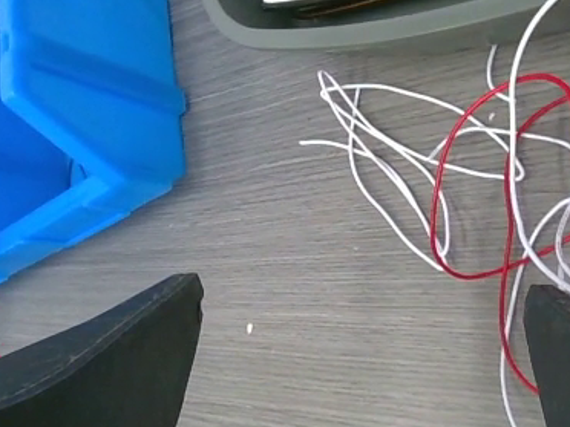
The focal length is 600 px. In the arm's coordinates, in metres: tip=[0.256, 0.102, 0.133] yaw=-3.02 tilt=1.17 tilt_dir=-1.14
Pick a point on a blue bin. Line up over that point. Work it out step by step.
Blue bin: at (34, 101)
Where the gripper would land: (532, 314)
Offset right in the picture ≈ -0.204 m
Offset up in the picture ≈ 0.103 m
Picture right, in the arm's axes = (cos(yaw), sin(yaw)) = (cos(-3.02), sin(-3.02)) = (-0.993, -0.121)
Picture up, in the arm's axes = (-sin(yaw), cos(yaw)) = (0.121, -0.993)
Move = offset right × picture right + offset up × picture up = -0.204 × (-0.993, -0.121) + 0.103 × (0.121, -0.993) = (0.215, -0.078) m
Target = tip + move = (0.256, 0.102) + (0.215, -0.078) = (0.471, 0.024) m
Distance to move = √(0.215² + (-0.078)²) = 0.229 m
Lined up before the move (within 0.02 m)? 0.229 ≥ 0.02, so no
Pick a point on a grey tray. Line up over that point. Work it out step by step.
Grey tray: at (483, 13)
Where the gripper would land: (532, 314)
Offset right in the picture ≈ 0.013 m, ignoring height (the point only appears left of the landing spot because of the viewpoint)
Offset up in the picture ≈ 0.099 m
Picture right, in the arm's axes = (cos(yaw), sin(yaw)) = (cos(-3.02), sin(-3.02)) = (-0.993, -0.121)
Picture up, in the arm's axes = (-sin(yaw), cos(yaw)) = (0.121, -0.993)
Move = offset right × picture right + offset up × picture up = 0.013 × (-0.993, -0.121) + 0.099 × (0.121, -0.993) = (-0.001, -0.100) m
Target = tip + move = (0.256, 0.102) + (-0.001, -0.100) = (0.255, 0.002) m
Distance to move = √((-0.001)² + (-0.100)²) = 0.100 m
Lined up before the move (within 0.02 m)? 0.100 ≥ 0.02, so no
